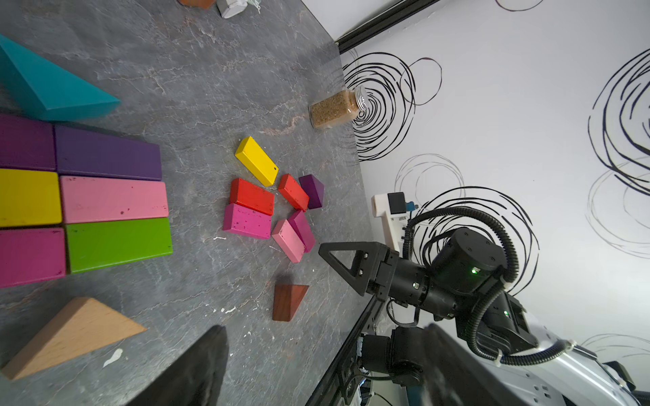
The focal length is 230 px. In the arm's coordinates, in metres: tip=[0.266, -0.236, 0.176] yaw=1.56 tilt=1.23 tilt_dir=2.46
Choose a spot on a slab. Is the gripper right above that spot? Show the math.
Slab: pixel (91, 154)
Going straight down, the gripper lands at: (132, 318)
Offset right in the image ≈ -0.055 m
Offset up in the image ≈ 0.100 m
Image right, in the arm's axes = (cos(yaw), sin(yaw)) = (cos(1.56), sin(1.56)) = (0.011, 1.000)
Image up, in the arm's axes = (-sin(yaw), cos(yaw)) = (-1.000, 0.011)
Move = offset right * image right + offset up * image up = -0.055 * (0.011, 1.000) + 0.100 * (-1.000, 0.011) = (-0.101, -0.054) m
Goal = tip + move = (0.266, -0.236) + (-0.101, -0.054) = (0.165, -0.290) m
Distance to move = sqrt((-0.101)^2 + (-0.054)^2) = 0.115 m
Lined up (within 0.02 m)? 0.115 >= 0.02, so no
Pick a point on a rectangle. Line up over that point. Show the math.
Rectangle: pixel (95, 199)
Going straight down, the gripper lands at: (132, 318)
Offset right in the image ≈ -0.046 m
Offset up in the image ≈ 0.073 m
Image right, in the arm's axes = (cos(yaw), sin(yaw)) = (cos(1.56), sin(1.56)) = (0.011, 1.000)
Image up, in the arm's axes = (-sin(yaw), cos(yaw)) = (-1.000, 0.011)
Move = offset right * image right + offset up * image up = -0.046 * (0.011, 1.000) + 0.073 * (-1.000, 0.011) = (-0.074, -0.045) m
Goal = tip + move = (0.266, -0.236) + (-0.074, -0.045) = (0.192, -0.281) m
Distance to move = sqrt((-0.074)^2 + (-0.045)^2) = 0.087 m
Lined up already (within 0.02 m)? 0.087 >= 0.02, so no
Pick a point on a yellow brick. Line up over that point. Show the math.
Yellow brick: pixel (249, 154)
Going straight down, the gripper lands at: (132, 318)
Offset right in the image ≈ 0.076 m
Offset up in the image ≈ 0.172 m
Image right, in the arm's axes = (cos(yaw), sin(yaw)) = (cos(1.56), sin(1.56)) = (0.011, 1.000)
Image up, in the arm's axes = (-sin(yaw), cos(yaw)) = (-1.000, 0.011)
Move = offset right * image right + offset up * image up = 0.076 * (0.011, 1.000) + 0.172 * (-1.000, 0.011) = (-0.171, 0.078) m
Goal = tip + move = (0.266, -0.236) + (-0.171, 0.078) = (0.095, -0.158) m
Distance to move = sqrt((-0.171)^2 + 0.078^2) = 0.188 m
Lined up already (within 0.02 m)? 0.188 >= 0.02, so no
